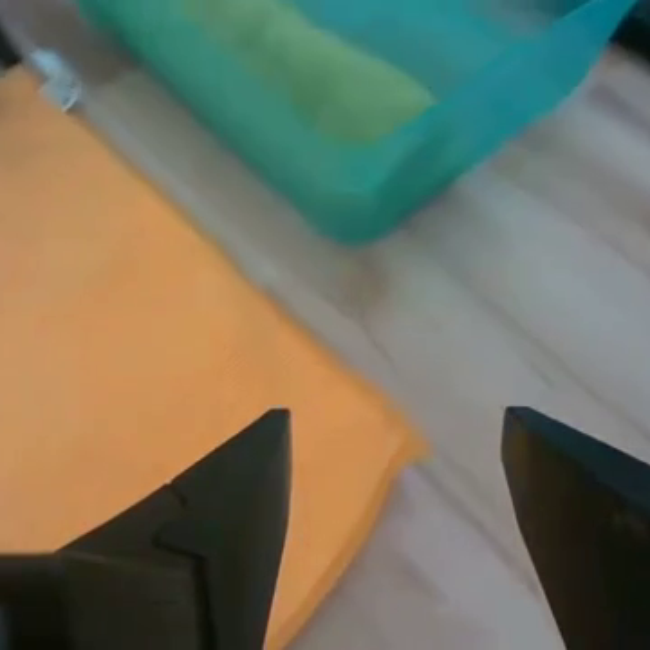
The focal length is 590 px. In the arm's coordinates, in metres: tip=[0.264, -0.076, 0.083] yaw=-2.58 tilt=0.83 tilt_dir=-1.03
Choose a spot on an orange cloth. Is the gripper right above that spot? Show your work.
Orange cloth: at (24, 345)
Spot straight below the gripper: (367, 517)
Error right in the picture ~ -0.133 m
Error up in the picture ~ 0.063 m
Picture right, in the arm's axes = (cos(yaw), sin(yaw)) = (cos(-2.58), sin(-2.58)) = (-0.846, -0.533)
Picture up, in the arm's axes = (-sin(yaw), cos(yaw)) = (0.533, -0.846)
Move = error right * picture right + error up * picture up = -0.133 * (-0.846, -0.533) + 0.063 * (0.533, -0.846) = (0.146, 0.018) m
Goal = tip + move = (0.264, -0.076) + (0.146, 0.018) = (0.410, -0.058) m
Distance to move = sqrt(0.146**2 + 0.018**2) = 0.147 m
Lined up (within 0.02 m)? 0.147 >= 0.02, so no
